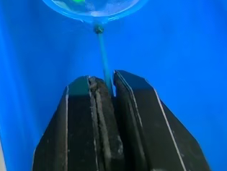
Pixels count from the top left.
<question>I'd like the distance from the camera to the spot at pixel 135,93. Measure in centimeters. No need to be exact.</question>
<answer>7</answer>
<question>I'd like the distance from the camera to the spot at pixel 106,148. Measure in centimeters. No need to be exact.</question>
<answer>6</answer>
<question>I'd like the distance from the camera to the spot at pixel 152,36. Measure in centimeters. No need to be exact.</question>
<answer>20</answer>
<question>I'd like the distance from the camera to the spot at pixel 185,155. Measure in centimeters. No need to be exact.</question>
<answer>6</answer>
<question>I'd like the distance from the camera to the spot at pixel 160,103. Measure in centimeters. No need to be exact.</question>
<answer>7</answer>
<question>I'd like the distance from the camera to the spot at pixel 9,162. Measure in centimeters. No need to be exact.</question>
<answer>10</answer>
